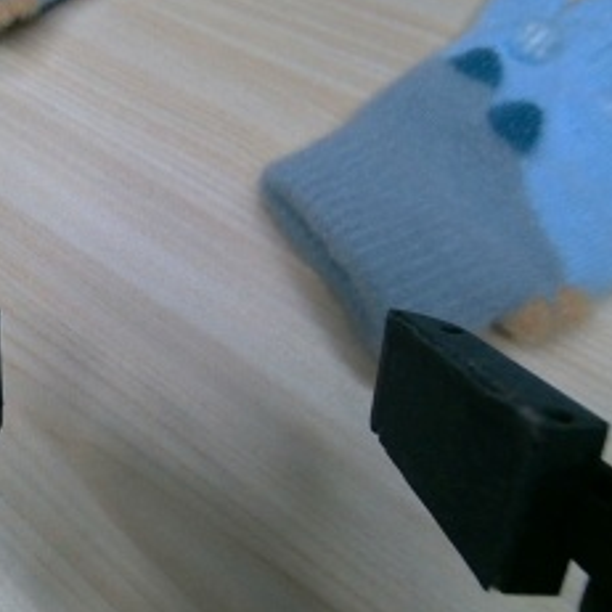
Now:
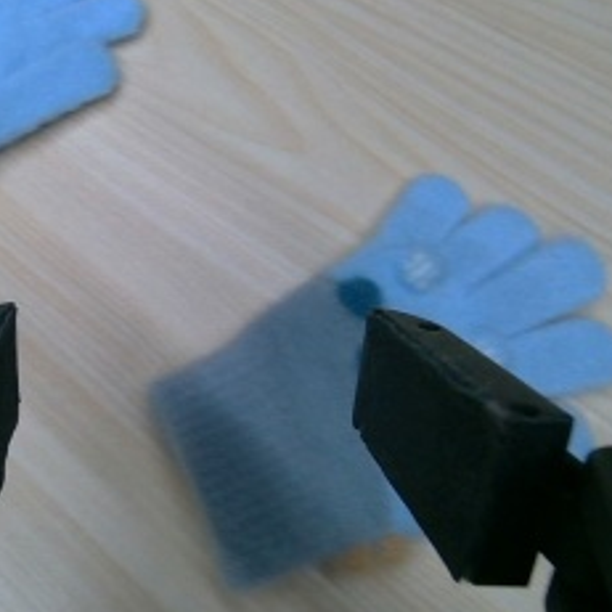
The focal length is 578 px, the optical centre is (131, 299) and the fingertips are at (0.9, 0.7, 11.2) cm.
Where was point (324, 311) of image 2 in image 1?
[443, 82]
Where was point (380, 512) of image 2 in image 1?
[550, 264]
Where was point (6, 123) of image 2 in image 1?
out of view
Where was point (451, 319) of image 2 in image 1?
[577, 87]
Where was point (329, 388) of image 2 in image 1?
[457, 154]
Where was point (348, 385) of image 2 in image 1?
[480, 150]
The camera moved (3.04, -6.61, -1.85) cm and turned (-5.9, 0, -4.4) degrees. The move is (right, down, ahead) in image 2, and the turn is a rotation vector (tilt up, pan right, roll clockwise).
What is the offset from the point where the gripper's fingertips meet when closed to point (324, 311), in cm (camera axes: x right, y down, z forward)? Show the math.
In image 1: (443, 82)
Lens distortion: small
Without the rotation = (443, 82) rotated by (5.9, 0, 4.4) degrees = (475, 37)
Shift in y = 37 - 311 = -274 px
Pixels from centre = 37 - 299 = -262 px
Depth = (focal length * move down - pixels from centre * move ahead) / shift = (578 * (-6.61) - (-262) * (-1.85)) / (-274) = (-3820.58 - 484.7) / (-274) = -4305.28 / (-274) = 15.7 cm
Right of the camera = (x - centre x) * depth / focal length = (324 - 131) * 15.7 / 578 = 5.2 cm
Down from the camera = (y - centre y) * depth / focal length = (311 - 299) * 15.7 / 578 = 0.3 cm
From the fingertips = (right, down, depth) - fingertips = (5.2, 0.3, 15.7) - (0.9, 0.7, 11.2) = (4.3, -0.4, 4.5) cm
Between the fingers? no
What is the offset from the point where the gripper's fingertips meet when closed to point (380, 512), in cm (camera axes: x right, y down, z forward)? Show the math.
In image 1: (550, 264)
Lens distortion: small
Without the rotation = (550, 264) rotated by (5.9, 0, 4.4) degrees = (557, 236)
Shift in y = 236 - 512 = -276 px
Pixels from centre = 236 - 299 = -63 px
Depth = (focal length * move down - pixels from centre * move ahead) / shift = (578 * (-6.61) - (-63) * (-1.85)) / (-276) = (-3820.58 - 116.55) / (-276) = -3937.13 / (-276) = 14.3 cm
Right of the camera = (x - centre x) * depth / focal length = (380 - 131) * 14.3 / 578 = 6.2 cm
Down from the camera = (y - centre y) * depth / focal length = (512 - 299) * 14.3 / 578 = 5.3 cm
From the fingertips = (right, down, depth) - fingertips = (6.2, 5.3, 14.3) - (0.9, 0.7, 11.2) = (5.3, 4.6, 3.1) cm
Between the fingers? no
